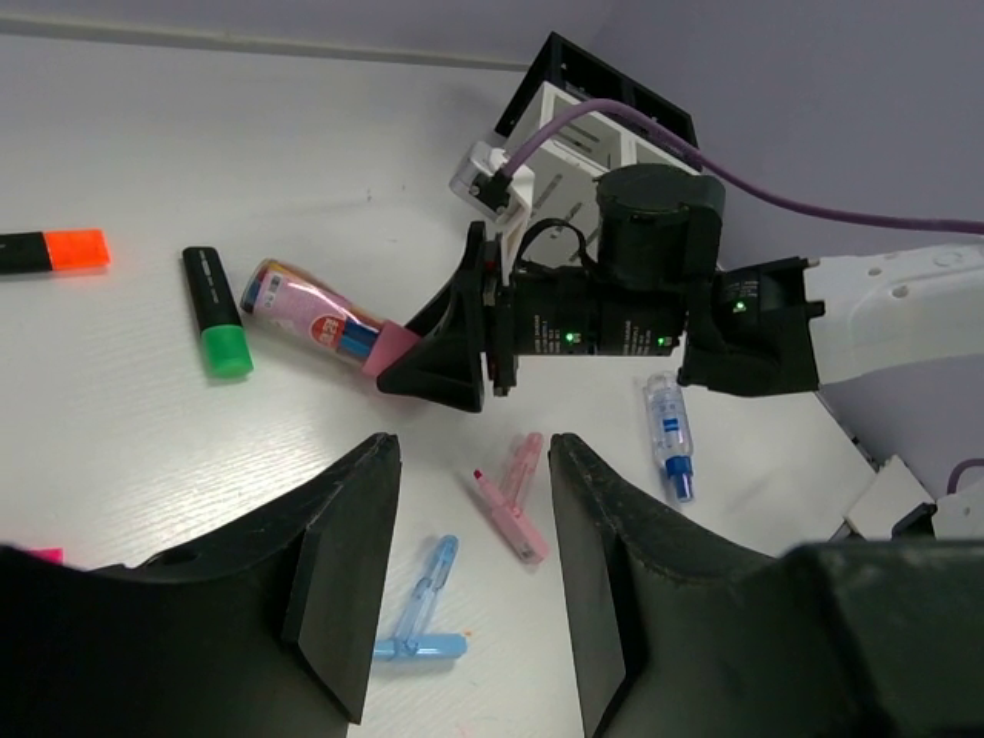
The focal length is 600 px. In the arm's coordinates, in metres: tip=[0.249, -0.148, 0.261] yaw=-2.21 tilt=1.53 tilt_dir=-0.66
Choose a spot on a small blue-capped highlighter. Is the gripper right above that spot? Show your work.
Small blue-capped highlighter: at (408, 644)
Where the gripper would land: (279, 651)
Error right in the picture ≈ 0.070 m
Error up in the picture ≈ 0.007 m
Picture right, in the arm's axes = (cos(yaw), sin(yaw)) = (cos(-2.21), sin(-2.21)) = (-0.597, -0.803)
Picture up, in the arm's axes = (-sin(yaw), cos(yaw)) = (0.803, -0.597)
Move = error right · picture right + error up · picture up = 0.070 · (-0.597, -0.803) + 0.007 · (0.803, -0.597) = (-0.036, -0.060) m
New position = tip + move = (0.249, -0.148) + (-0.036, -0.060) = (0.213, -0.208) m
Distance to move = √((-0.036)² + (-0.060)²) = 0.070 m
Lined up (within 0.02 m)? 0.070 ≥ 0.02, so no
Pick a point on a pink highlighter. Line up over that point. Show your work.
Pink highlighter: at (508, 498)
Where the gripper would land: (279, 651)
Error right in the picture ≈ 0.138 m
Error up in the picture ≈ 0.115 m
Picture right, in the arm's axes = (cos(yaw), sin(yaw)) = (cos(-2.21), sin(-2.21)) = (-0.597, -0.803)
Picture up, in the arm's axes = (-sin(yaw), cos(yaw)) = (0.803, -0.597)
Move = error right · picture right + error up · picture up = 0.138 · (-0.597, -0.803) + 0.115 · (0.803, -0.597) = (0.010, -0.179) m
New position = tip + move = (0.249, -0.148) + (0.010, -0.179) = (0.259, -0.327) m
Distance to move = √(0.010² + (-0.179)²) = 0.179 m
Lined up to begin with (within 0.02 m)? 0.179 ≥ 0.02, so no
